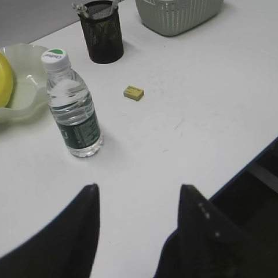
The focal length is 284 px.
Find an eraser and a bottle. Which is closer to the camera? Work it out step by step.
Eraser: pixel (133, 92), depth ~ 52.0 cm
Bottle: pixel (73, 107), depth ~ 36.9 cm
Comparison: 36.9 < 52.0
Closer: bottle
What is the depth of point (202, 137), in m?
0.450
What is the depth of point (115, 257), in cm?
34.1
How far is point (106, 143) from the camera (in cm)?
46.0
